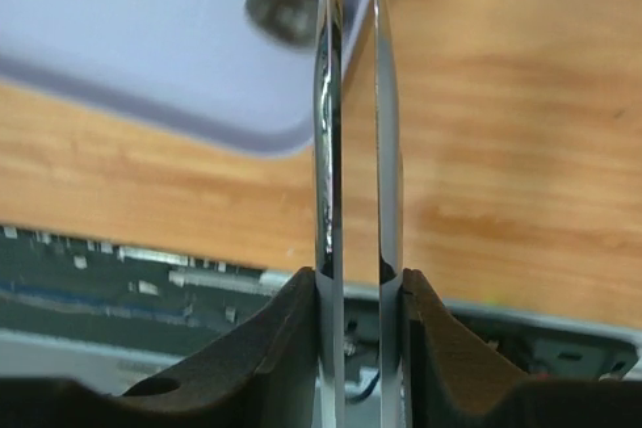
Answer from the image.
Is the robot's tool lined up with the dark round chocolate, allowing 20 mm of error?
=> nope
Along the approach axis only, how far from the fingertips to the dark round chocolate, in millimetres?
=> approx. 107 mm
